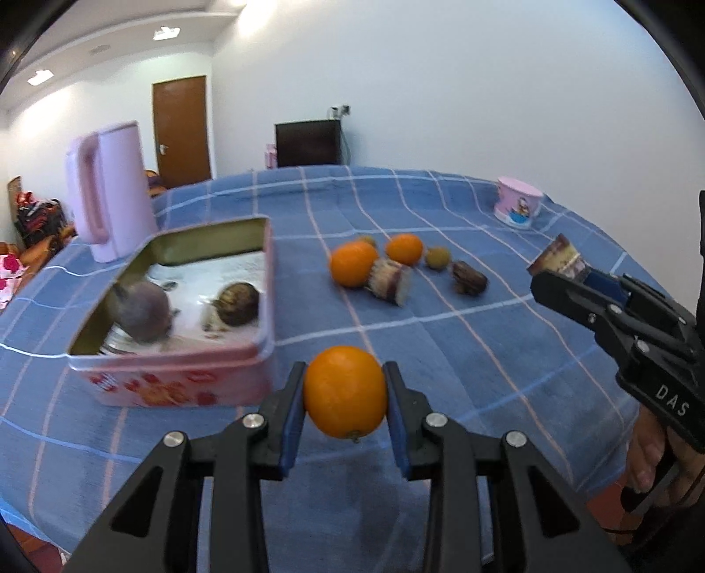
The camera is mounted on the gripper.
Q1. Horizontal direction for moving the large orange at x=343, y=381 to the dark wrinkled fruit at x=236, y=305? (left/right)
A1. left

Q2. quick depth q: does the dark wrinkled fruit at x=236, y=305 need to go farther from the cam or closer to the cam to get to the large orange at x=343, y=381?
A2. closer

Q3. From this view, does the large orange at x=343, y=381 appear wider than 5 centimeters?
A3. no

